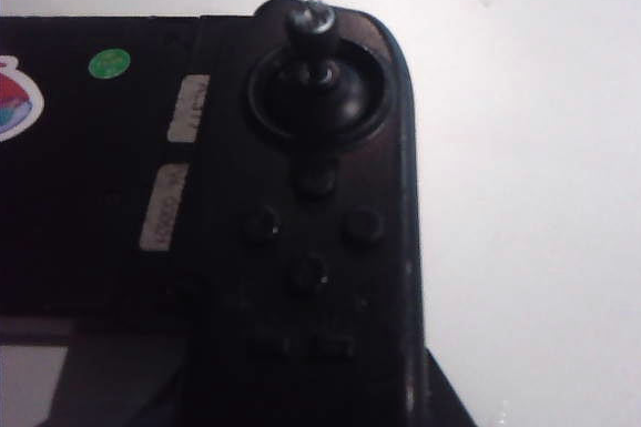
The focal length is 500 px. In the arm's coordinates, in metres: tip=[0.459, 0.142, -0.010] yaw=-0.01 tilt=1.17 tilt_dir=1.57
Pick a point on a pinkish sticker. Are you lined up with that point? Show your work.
Pinkish sticker: at (21, 102)
Going straight down, the gripper lands at: (312, 355)
Offset right in the picture ≈ -0.071 m
Offset up in the picture ≈ 0.053 m
Picture right, in the arm's axes = (cos(yaw), sin(yaw)) = (cos(-0.01), sin(-0.01)) = (1.000, -0.010)
Picture up, in the arm's axes = (-sin(yaw), cos(yaw)) = (0.010, 1.000)
Move = offset right × picture right + offset up × picture up = -0.071 × (1.000, -0.010) + 0.053 × (0.010, 1.000) = (-0.070, 0.054) m
Goal = tip + move = (0.459, 0.142) + (-0.070, 0.054) = (0.389, 0.196) m
Distance to move = √((-0.070)² + 0.054²) = 0.088 m
Lined up (within 0.02 m)? 0.088 ≥ 0.02, so no
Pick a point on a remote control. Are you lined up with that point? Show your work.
Remote control: at (209, 180)
Going straight down, the gripper lands at: (312, 355)
Offset right in the picture ≈ -0.019 m
Offset up in the picture ≈ 0.026 m
Picture right, in the arm's axes = (cos(yaw), sin(yaw)) = (cos(-0.01), sin(-0.01)) = (1.000, -0.010)
Picture up, in the arm's axes = (-sin(yaw), cos(yaw)) = (0.010, 1.000)
Move = offset right × picture right + offset up × picture up = -0.019 × (1.000, -0.010) + 0.026 × (0.010, 1.000) = (-0.019, 0.026) m
Goal = tip + move = (0.459, 0.142) + (-0.019, 0.026) = (0.440, 0.168) m
Distance to move = √((-0.019)² + 0.026²) = 0.032 m
Lined up (within 0.02 m)? 0.032 ≥ 0.02, so no
